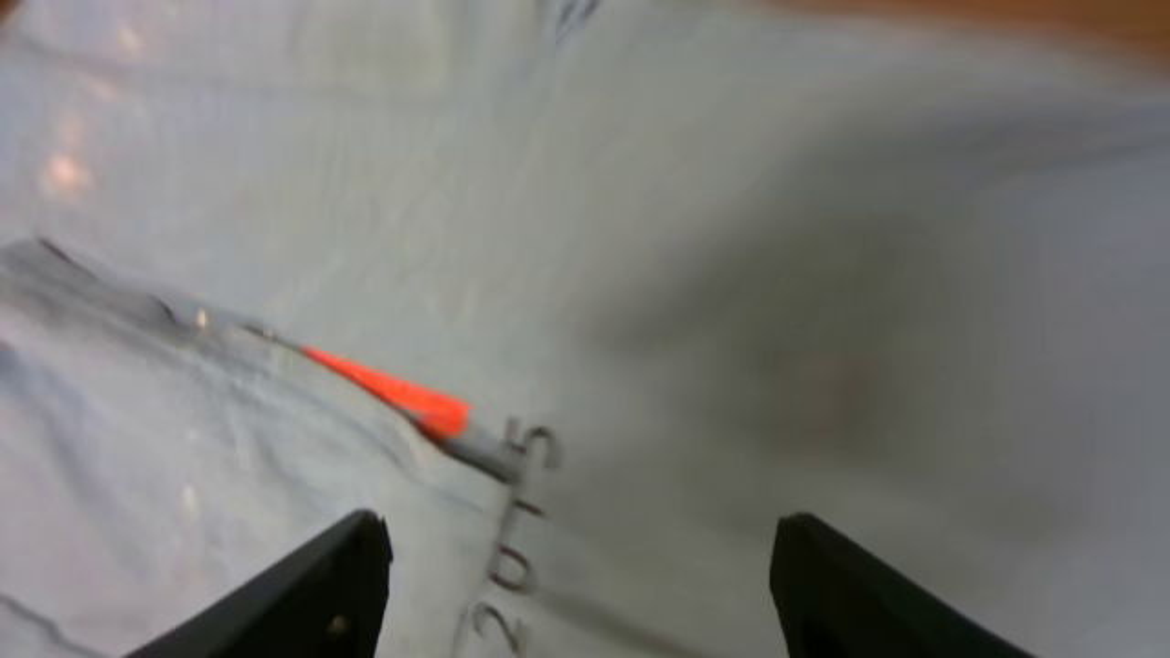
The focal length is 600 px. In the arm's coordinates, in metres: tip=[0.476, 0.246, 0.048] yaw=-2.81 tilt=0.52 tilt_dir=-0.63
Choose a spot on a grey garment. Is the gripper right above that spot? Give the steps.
Grey garment: pixel (192, 448)
Where the gripper would land: (640, 477)
Offset right in the picture ≈ -0.145 m
Offset up in the picture ≈ -0.005 m (measured in the arm's xy plane; from this camera angle, the point appears above the landing spot)
Picture right, in the arm's axes = (cos(yaw), sin(yaw)) = (cos(-2.81), sin(-2.81)) = (-0.946, -0.326)
Picture up, in the arm's axes = (-sin(yaw), cos(yaw)) = (0.326, -0.946)
Move = offset right × picture right + offset up × picture up = -0.145 × (-0.946, -0.326) + (-0.005) × (0.326, -0.946) = (0.136, 0.052) m
New position = tip + move = (0.476, 0.246) + (0.136, 0.052) = (0.612, 0.298) m
Length of the move = √(0.136² + 0.052²) = 0.146 m
Lined up (within 0.02 m)? 0.146 ≥ 0.02, so no
